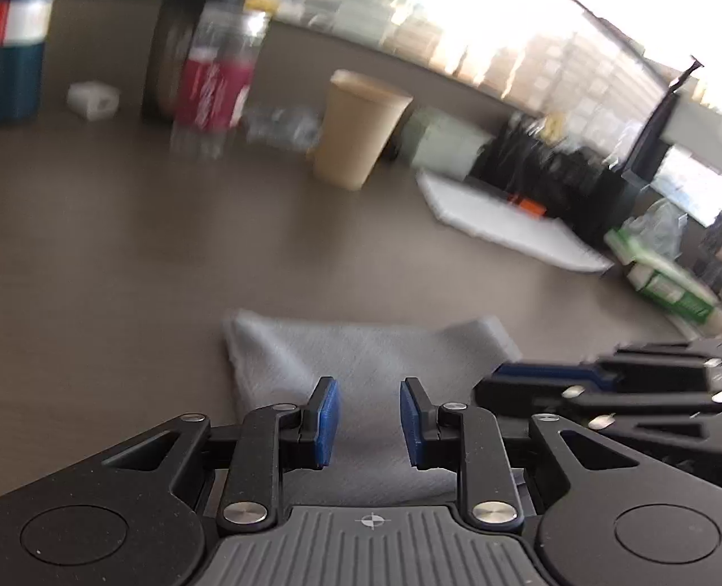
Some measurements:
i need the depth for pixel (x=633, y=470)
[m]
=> roughly 0.064 m
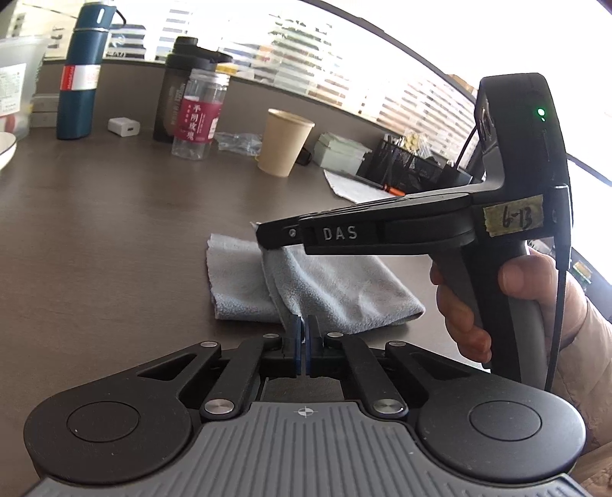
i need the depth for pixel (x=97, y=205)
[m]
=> roughly 0.216 m
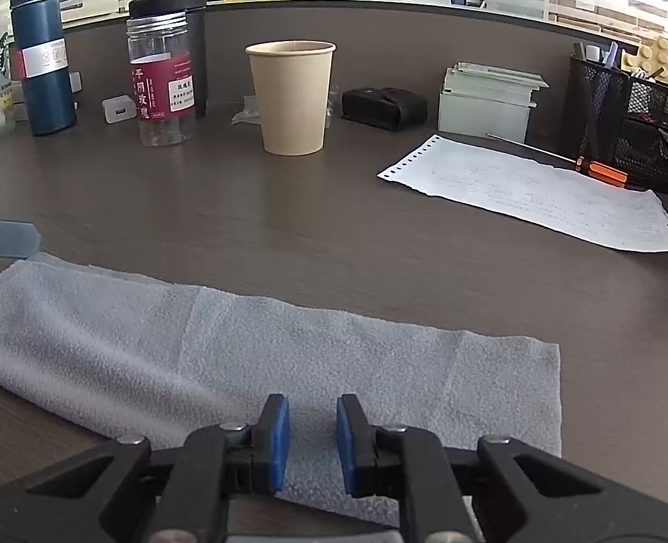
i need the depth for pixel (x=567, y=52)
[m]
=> roughly 0.436 m
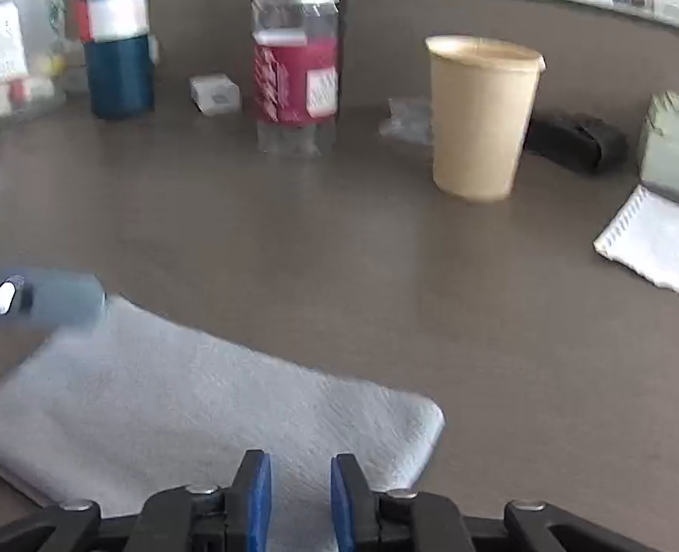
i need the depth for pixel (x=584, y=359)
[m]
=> roughly 0.238 m
